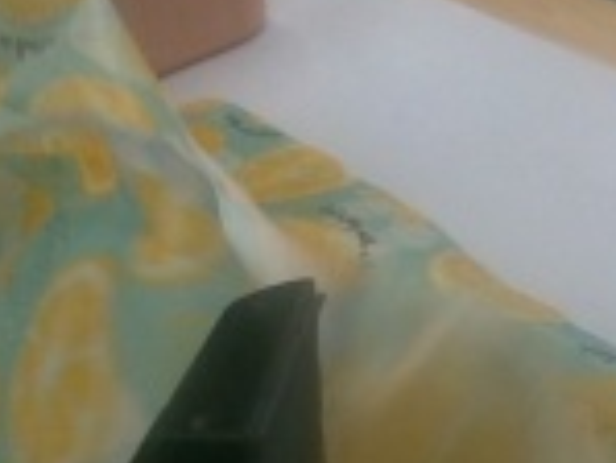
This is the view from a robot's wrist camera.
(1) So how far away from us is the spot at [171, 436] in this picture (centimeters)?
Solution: 7.4
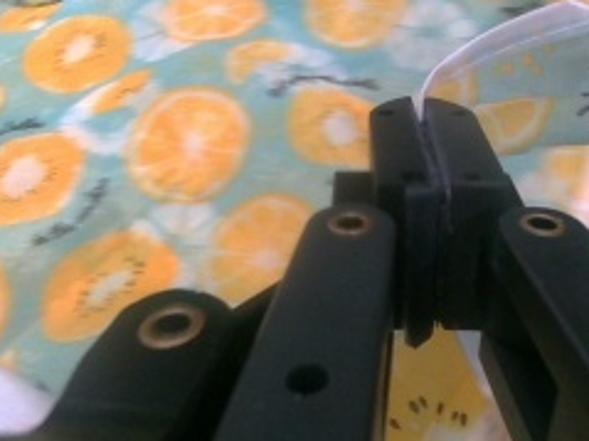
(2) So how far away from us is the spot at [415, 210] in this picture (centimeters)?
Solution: 8.8
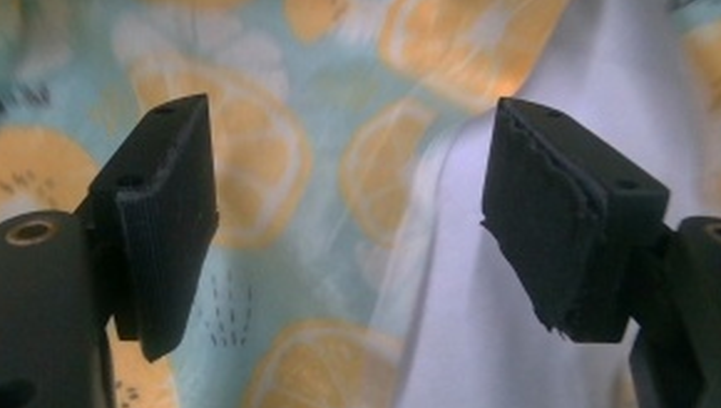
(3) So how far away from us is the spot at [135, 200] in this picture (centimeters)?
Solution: 7.2
